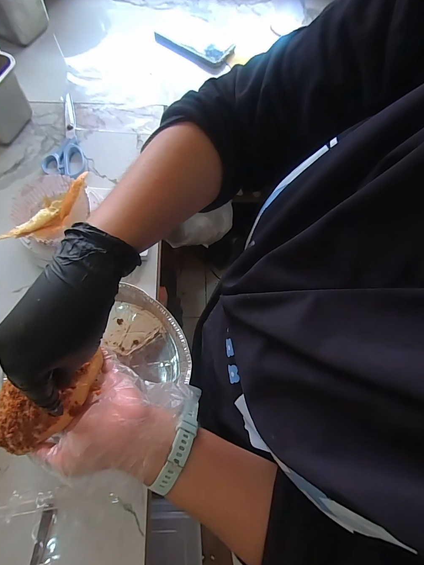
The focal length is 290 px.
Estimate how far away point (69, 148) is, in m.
0.510
